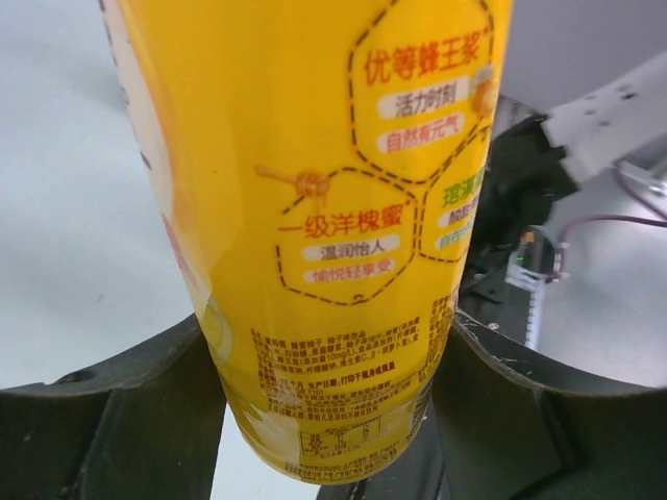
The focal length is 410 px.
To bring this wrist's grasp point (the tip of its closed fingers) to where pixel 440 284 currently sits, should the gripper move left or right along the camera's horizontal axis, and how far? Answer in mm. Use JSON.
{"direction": "right", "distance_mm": 22}

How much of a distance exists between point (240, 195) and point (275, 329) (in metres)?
0.03

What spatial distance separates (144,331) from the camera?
36.1cm

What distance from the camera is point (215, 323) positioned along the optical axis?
0.08 m

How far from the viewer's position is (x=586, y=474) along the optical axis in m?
0.06

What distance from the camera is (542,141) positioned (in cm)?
38.7

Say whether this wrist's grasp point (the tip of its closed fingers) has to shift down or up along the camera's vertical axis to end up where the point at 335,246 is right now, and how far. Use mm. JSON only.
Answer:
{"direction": "up", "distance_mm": 19}

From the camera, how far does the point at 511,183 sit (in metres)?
0.40

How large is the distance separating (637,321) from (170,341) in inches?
22.47

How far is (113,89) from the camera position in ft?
1.66

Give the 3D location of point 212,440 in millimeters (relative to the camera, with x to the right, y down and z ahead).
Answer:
(-36, 54, 116)

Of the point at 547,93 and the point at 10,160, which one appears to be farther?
the point at 547,93

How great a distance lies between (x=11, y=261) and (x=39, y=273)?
0.088 ft

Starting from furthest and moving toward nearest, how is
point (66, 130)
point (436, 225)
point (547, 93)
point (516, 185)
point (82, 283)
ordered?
point (547, 93) > point (66, 130) > point (516, 185) > point (82, 283) > point (436, 225)

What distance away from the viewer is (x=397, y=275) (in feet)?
0.23

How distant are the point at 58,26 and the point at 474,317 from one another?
2.149ft

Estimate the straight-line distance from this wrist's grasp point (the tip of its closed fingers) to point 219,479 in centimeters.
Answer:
24.7

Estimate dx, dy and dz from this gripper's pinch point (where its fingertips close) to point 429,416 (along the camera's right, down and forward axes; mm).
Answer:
(88, 133, 227)

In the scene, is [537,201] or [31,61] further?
[31,61]

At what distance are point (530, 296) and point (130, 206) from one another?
45.7 centimetres

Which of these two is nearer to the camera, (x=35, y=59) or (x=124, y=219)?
(x=124, y=219)

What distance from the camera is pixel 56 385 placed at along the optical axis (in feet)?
0.24

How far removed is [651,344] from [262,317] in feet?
1.87

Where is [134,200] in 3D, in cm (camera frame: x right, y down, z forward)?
(-21.5, -5.6, 43.0)

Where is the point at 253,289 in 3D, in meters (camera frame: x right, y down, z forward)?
(-0.014, 0.006, 0.069)

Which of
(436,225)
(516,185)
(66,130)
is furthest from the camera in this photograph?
(66,130)

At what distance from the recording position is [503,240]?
462 mm
